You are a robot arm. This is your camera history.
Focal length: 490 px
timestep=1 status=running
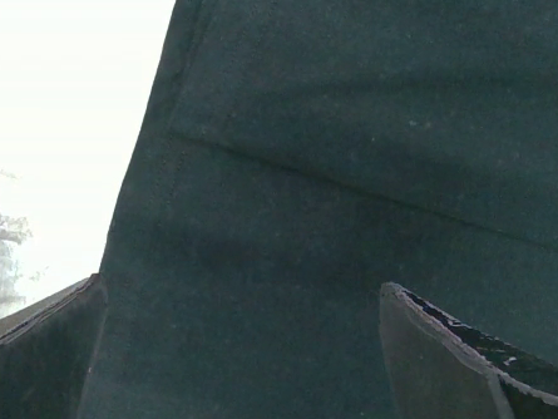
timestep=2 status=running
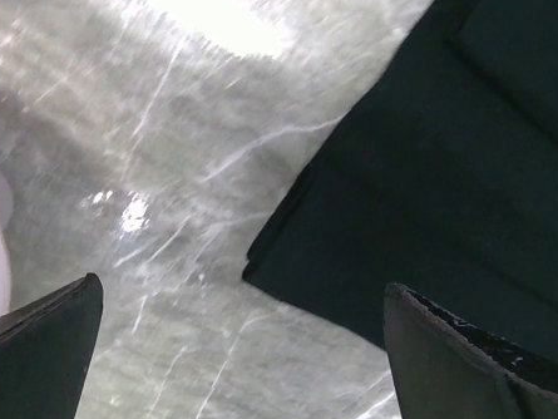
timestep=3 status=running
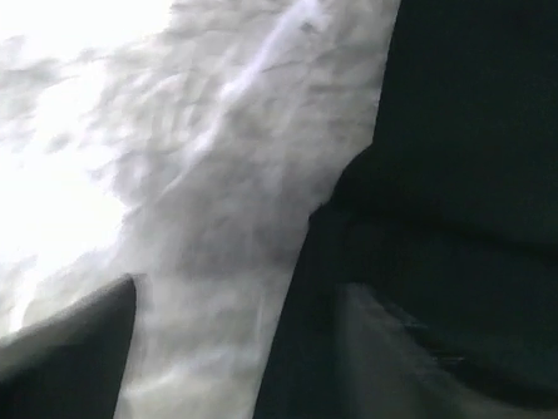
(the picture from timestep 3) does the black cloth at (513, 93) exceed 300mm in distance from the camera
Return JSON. {"result": false}
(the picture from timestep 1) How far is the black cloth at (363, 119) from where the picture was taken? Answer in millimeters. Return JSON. {"result_mm": 218}
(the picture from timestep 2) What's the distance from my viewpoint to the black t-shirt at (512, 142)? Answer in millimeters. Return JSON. {"result_mm": 217}
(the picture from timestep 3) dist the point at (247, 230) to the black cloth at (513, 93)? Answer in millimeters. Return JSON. {"result_mm": 100}
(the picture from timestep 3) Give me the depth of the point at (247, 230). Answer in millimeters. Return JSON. {"result_mm": 178}
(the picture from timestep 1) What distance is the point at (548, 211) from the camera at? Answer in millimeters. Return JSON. {"result_mm": 235}
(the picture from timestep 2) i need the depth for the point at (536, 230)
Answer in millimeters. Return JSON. {"result_mm": 228}
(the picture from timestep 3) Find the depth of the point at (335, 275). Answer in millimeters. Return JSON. {"result_mm": 180}
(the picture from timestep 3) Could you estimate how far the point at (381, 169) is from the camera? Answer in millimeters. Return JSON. {"result_mm": 172}
